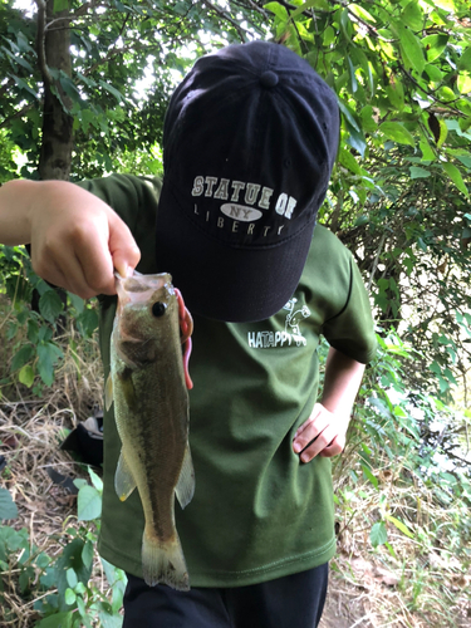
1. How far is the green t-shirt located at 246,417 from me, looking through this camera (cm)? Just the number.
58.6
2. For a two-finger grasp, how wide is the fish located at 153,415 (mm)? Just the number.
59
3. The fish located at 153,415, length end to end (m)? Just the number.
0.248
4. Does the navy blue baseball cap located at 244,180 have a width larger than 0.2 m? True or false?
False
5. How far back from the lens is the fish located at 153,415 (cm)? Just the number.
47.6
